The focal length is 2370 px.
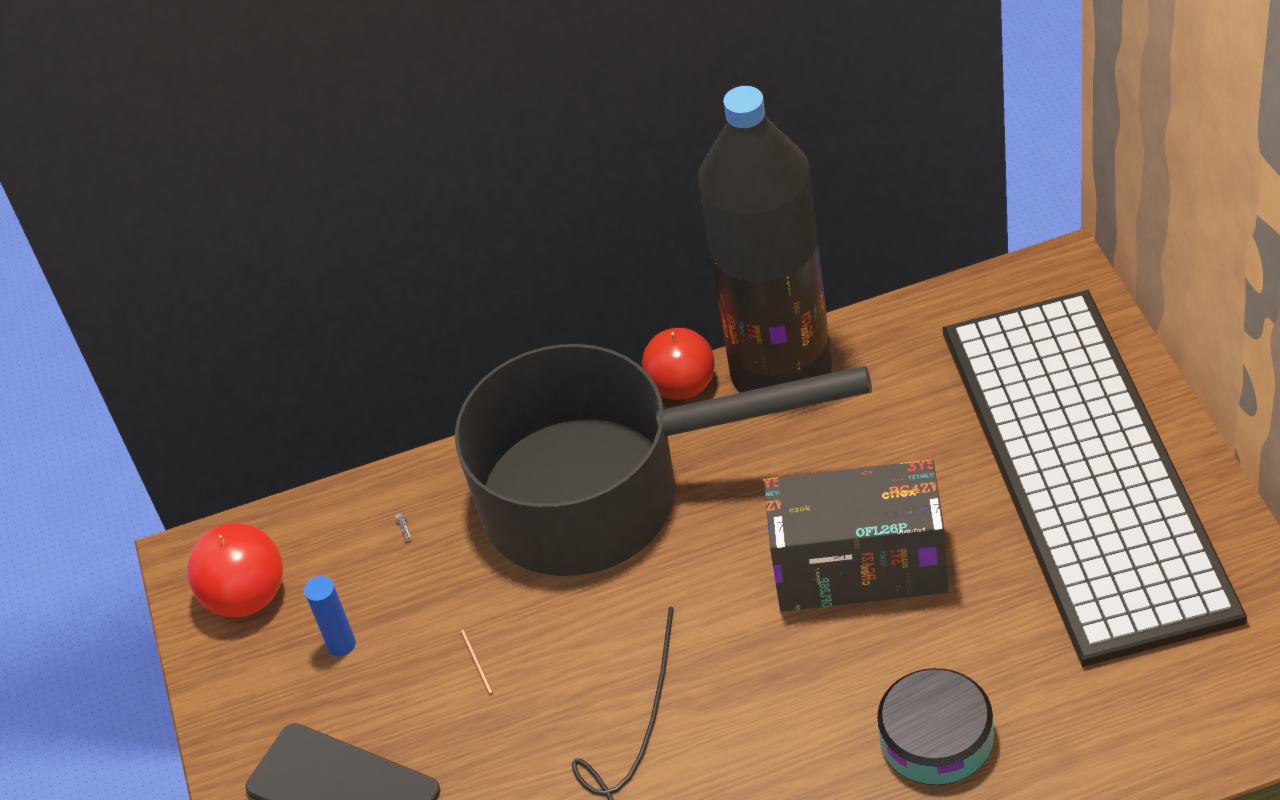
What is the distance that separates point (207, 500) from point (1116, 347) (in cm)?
91.4

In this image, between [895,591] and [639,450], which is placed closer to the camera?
[895,591]

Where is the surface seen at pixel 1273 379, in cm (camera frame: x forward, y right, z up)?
(177.1, 47.3, 1.5)

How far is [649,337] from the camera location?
7.787ft

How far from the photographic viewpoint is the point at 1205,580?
1816mm

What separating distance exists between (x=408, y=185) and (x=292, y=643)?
0.452 meters

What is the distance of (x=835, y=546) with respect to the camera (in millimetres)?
1810

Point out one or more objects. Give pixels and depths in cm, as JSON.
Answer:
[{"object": "pot", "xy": [589, 445], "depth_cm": 200.5}, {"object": "cylinder", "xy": [330, 615], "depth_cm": 186.2}]

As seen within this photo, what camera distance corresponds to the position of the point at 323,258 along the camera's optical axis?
7.107 ft

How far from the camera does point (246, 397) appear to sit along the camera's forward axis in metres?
2.262

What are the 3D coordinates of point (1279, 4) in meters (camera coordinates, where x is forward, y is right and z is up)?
(1.544, 0.416, 0.257)

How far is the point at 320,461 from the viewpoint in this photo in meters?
2.357

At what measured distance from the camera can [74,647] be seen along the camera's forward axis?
2821 millimetres

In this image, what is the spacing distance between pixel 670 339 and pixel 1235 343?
0.466 meters

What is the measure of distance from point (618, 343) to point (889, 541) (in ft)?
2.032

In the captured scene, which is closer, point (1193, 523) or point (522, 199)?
point (1193, 523)

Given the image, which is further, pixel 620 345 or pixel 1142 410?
pixel 620 345

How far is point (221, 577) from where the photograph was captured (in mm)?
1892
